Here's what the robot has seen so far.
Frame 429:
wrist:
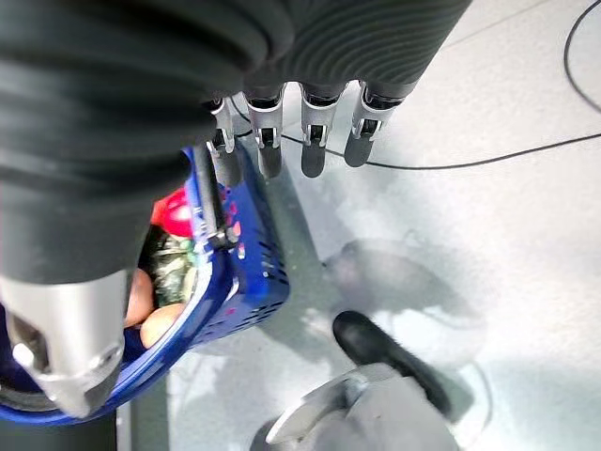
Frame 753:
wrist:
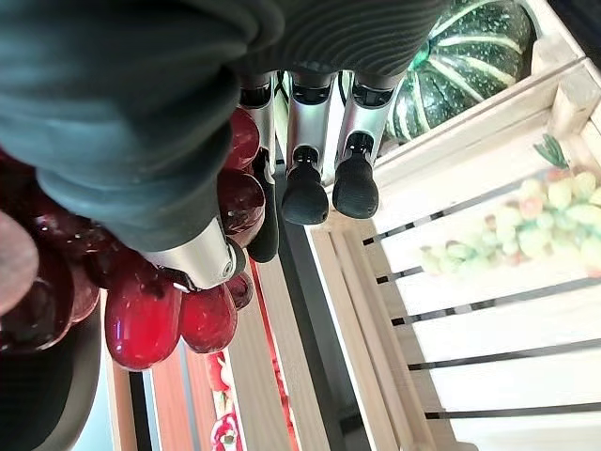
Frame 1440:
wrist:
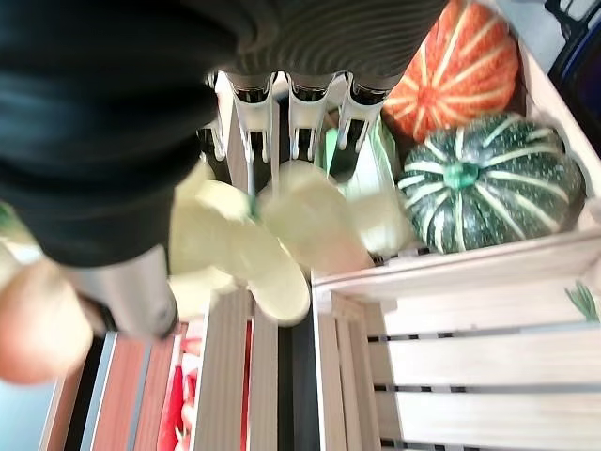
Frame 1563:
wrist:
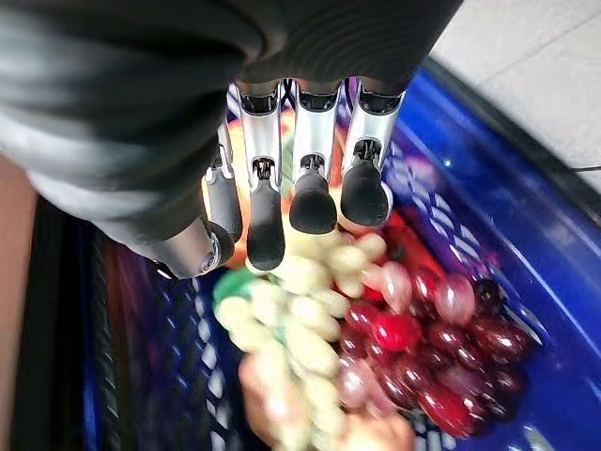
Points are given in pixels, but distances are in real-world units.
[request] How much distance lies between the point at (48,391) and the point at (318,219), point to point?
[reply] 18.9 cm
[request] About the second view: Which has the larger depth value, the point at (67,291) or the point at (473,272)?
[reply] the point at (473,272)
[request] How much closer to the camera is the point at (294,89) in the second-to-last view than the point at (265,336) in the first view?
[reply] 45.5 cm
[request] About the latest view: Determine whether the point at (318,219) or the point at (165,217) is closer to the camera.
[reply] the point at (165,217)
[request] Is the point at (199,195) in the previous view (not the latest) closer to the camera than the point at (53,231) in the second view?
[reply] no
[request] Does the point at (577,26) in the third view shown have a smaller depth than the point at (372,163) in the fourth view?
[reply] no
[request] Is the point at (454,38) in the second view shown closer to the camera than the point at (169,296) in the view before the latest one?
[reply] no
